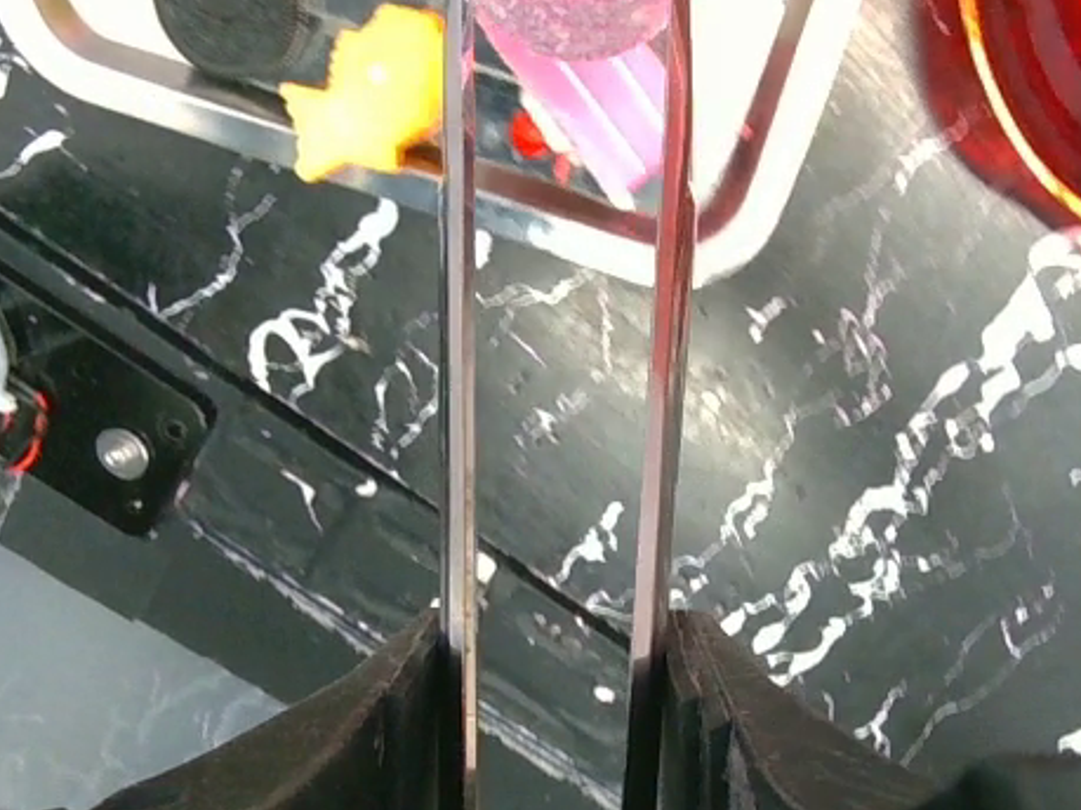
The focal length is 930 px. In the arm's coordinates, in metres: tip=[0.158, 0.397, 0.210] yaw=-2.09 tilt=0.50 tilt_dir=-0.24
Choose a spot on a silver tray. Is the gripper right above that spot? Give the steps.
Silver tray: at (114, 60)
Going straight down, the gripper lands at: (653, 361)
Offset right in the image: about -0.176 m
Offset up in the image: about 0.094 m
Image right, in the arm's axes = (cos(yaw), sin(yaw)) = (cos(-2.09), sin(-2.09)) = (-0.496, -0.868)
Image up, in the arm's axes = (-sin(yaw), cos(yaw)) = (0.868, -0.496)
Move = offset right * image right + offset up * image up = -0.176 * (-0.496, -0.868) + 0.094 * (0.868, -0.496) = (0.169, 0.106) m
Goal = tip + move = (0.158, 0.397) + (0.169, 0.106) = (0.327, 0.503) m
Distance to move = sqrt(0.169^2 + 0.106^2) = 0.199 m
Lined up (within 0.02 m)? 0.199 >= 0.02, so no
